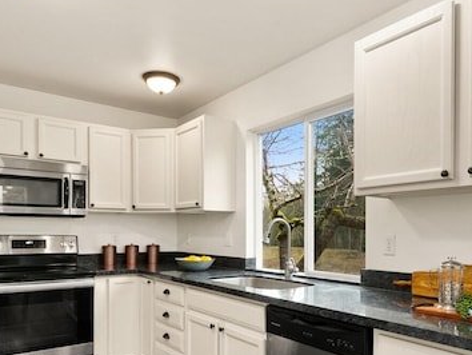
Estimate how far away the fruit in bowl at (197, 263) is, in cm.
348.4
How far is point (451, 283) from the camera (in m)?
1.718
